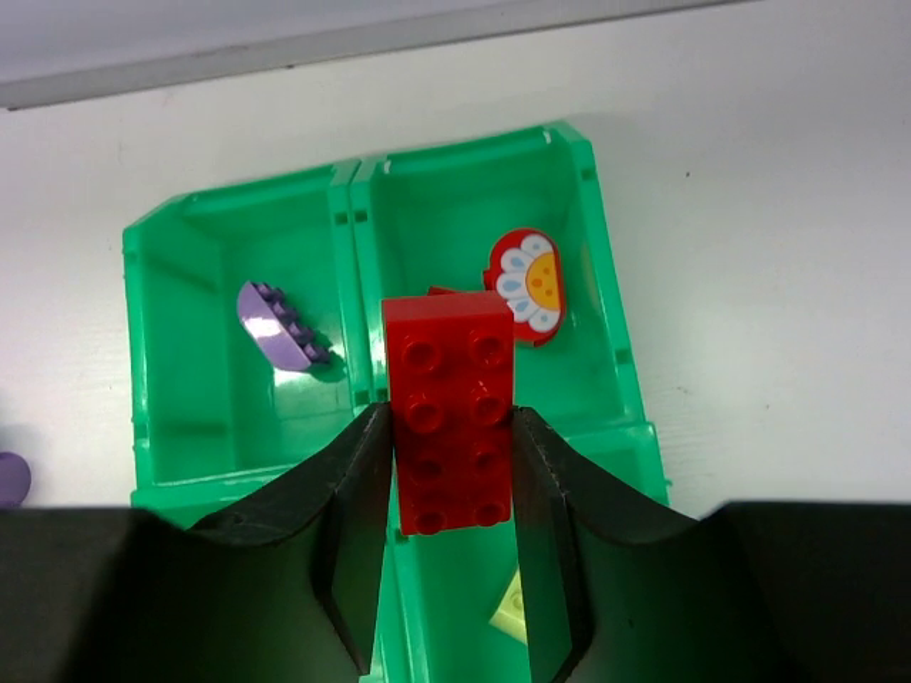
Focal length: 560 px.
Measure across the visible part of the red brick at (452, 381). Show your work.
Physical span ~ 6.3 cm
Opposite edges: (446, 294), (464, 526)
Apparent span = sqrt((464 - 446)**2 + (526 - 294)**2) = 233 px
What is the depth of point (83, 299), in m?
0.37
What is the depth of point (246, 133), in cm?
37.5
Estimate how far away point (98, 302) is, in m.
0.37
